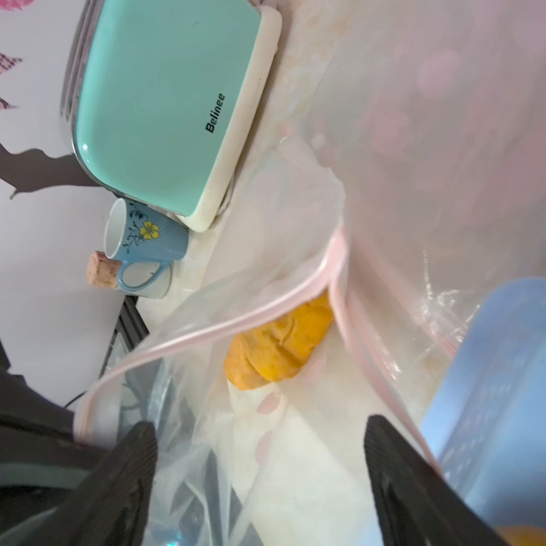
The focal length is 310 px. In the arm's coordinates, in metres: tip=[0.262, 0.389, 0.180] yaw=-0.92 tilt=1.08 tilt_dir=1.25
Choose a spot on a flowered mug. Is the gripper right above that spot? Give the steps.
Flowered mug: pixel (145, 237)
Going straight down, the gripper lands at: (442, 410)
Offset right in the image ≈ -0.312 m
Offset up in the image ≈ 0.189 m
Image right, in the arm's axes = (cos(yaw), sin(yaw)) = (cos(-0.92), sin(-0.92)) = (0.606, -0.796)
Image up, in the arm's axes = (-sin(yaw), cos(yaw)) = (0.796, 0.606)
Move = offset right * image right + offset up * image up = -0.312 * (0.606, -0.796) + 0.189 * (0.796, 0.606) = (-0.039, 0.363) m
Target = tip + move = (0.262, 0.389) + (-0.039, 0.363) = (0.223, 0.752) m
Distance to move = sqrt((-0.039)^2 + 0.363^2) = 0.365 m
Lined up (within 0.02 m)? 0.365 >= 0.02, so no
